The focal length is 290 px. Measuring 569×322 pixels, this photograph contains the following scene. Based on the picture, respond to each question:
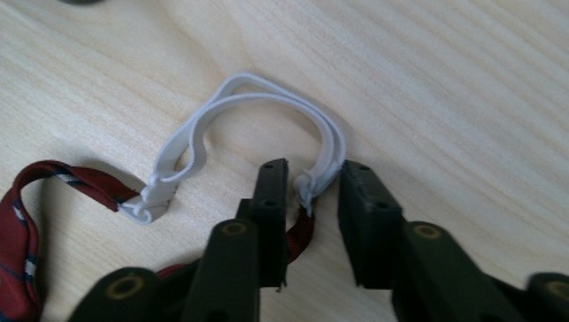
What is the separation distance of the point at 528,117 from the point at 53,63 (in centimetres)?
18.5

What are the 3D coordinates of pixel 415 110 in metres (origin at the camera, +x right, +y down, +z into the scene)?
(0.050, -0.019, 0.112)

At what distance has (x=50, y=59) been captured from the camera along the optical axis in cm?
11.2

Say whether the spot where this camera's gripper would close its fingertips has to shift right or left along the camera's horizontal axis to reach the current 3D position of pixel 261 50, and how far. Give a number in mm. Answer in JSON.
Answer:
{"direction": "left", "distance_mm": 18}

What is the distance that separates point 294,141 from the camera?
113 millimetres

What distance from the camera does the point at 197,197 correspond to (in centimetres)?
11.5

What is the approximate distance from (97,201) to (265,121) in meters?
0.074

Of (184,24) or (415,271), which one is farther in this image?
(184,24)

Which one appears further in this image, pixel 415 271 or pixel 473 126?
pixel 473 126

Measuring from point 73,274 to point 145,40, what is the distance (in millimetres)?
98

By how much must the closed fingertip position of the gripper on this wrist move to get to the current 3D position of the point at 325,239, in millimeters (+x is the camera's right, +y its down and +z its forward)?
(7, 24, 3)

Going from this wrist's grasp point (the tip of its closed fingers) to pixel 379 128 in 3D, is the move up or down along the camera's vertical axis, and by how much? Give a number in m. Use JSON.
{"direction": "up", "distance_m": 0.019}

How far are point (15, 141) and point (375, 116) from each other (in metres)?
0.141

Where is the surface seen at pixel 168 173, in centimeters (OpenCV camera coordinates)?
(-4.3, 0.5, 10.9)

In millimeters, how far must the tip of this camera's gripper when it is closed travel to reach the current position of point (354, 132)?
25

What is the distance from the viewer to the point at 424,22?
10.9 centimetres

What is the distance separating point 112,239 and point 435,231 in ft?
0.382

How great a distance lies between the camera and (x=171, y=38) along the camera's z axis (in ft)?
0.365

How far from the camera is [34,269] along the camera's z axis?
0.357ft

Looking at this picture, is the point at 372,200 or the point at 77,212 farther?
the point at 77,212

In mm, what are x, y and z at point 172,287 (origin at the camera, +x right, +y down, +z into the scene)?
(-23, 26, 60)

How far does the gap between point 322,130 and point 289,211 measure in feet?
0.110

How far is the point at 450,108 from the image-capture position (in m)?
0.111

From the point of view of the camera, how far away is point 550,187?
4.43 inches

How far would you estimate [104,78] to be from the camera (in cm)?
11.2
